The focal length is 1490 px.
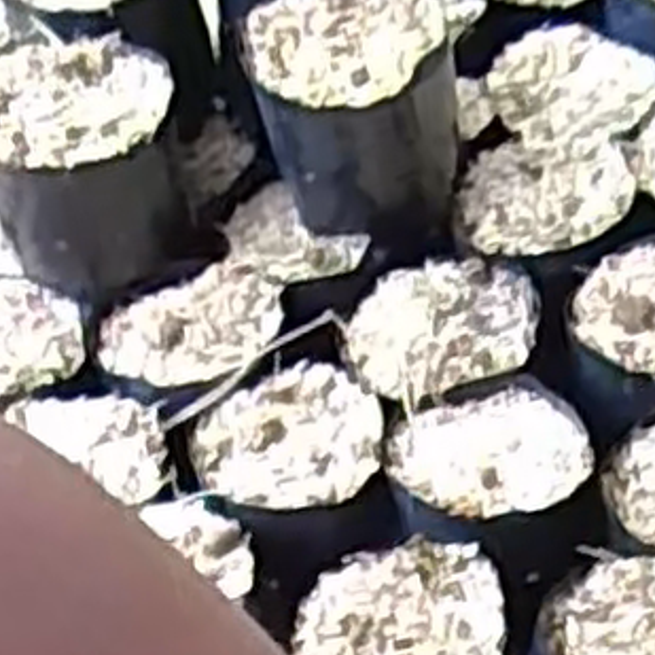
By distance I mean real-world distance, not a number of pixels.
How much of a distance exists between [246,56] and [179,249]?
11.1 centimetres

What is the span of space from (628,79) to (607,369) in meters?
0.199

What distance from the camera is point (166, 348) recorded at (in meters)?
0.726

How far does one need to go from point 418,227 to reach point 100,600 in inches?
23.07

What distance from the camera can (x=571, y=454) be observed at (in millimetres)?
656

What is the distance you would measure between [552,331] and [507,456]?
0.084 metres

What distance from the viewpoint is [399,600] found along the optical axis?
0.602 meters

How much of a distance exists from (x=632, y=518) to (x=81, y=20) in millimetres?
354

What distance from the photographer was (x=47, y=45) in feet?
2.439

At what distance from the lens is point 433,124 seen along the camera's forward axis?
28.11 inches

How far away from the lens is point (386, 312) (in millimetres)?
731

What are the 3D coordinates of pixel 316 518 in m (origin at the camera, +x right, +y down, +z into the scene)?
(-0.005, 0.082, 0.635)

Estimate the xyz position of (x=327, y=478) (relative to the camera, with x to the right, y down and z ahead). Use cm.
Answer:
(0.0, 6.7, 66.5)

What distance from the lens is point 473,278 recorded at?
29.11 inches

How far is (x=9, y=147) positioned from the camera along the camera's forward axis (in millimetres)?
710

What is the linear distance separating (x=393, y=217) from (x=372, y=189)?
0.128ft

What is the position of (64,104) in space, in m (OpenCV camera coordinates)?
(-0.122, -0.103, 0.725)

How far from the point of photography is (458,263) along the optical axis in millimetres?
746
